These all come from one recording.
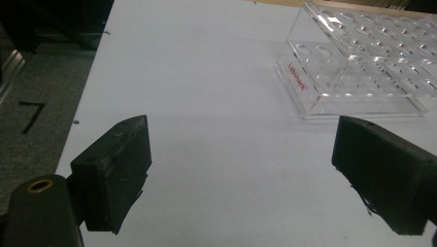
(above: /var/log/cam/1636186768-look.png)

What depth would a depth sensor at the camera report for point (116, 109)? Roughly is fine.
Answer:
18 centimetres.
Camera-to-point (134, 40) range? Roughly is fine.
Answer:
24 centimetres.
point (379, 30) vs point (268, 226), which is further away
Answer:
Point (379, 30).
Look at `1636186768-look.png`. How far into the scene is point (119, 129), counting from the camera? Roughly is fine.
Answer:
8 centimetres.
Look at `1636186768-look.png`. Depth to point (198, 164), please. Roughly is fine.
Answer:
16 centimetres.
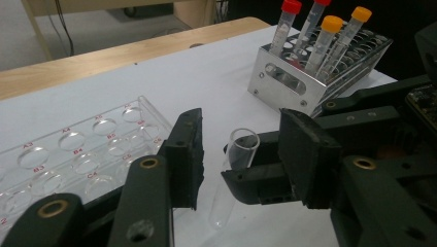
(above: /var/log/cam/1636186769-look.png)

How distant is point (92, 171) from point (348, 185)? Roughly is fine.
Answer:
15 centimetres.
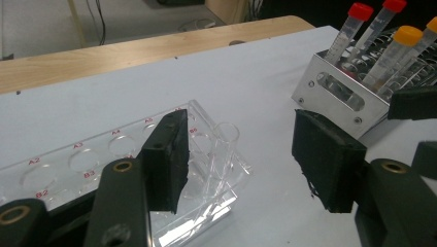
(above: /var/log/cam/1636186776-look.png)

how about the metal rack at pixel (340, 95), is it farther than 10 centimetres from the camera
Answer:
Yes.
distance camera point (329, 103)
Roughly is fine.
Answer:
28 centimetres.
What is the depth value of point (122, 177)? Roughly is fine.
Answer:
6 centimetres.
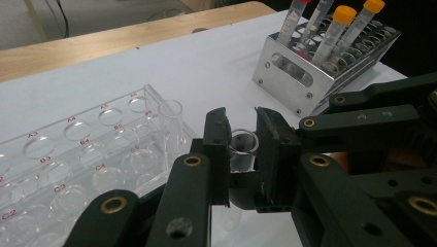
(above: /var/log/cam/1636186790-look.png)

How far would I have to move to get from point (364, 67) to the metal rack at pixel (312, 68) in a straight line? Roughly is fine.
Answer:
14 centimetres.
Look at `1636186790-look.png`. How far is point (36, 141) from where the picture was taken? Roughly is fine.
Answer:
15 centimetres.
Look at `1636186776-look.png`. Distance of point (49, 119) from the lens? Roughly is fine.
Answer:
24 centimetres.
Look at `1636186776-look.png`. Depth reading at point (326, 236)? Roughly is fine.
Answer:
20 centimetres.
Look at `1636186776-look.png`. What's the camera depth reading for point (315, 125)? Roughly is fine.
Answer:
9 centimetres.
